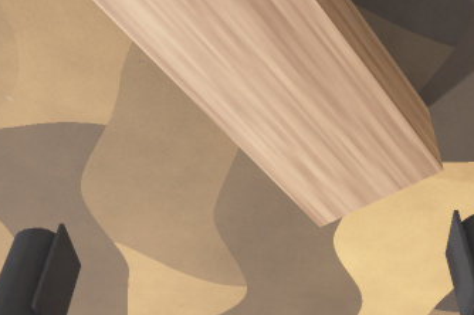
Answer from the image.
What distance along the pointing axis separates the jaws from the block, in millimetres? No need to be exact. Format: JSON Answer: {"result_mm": 52}
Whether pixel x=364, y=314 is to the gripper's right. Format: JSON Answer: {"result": true}
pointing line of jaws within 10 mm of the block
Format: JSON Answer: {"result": false}
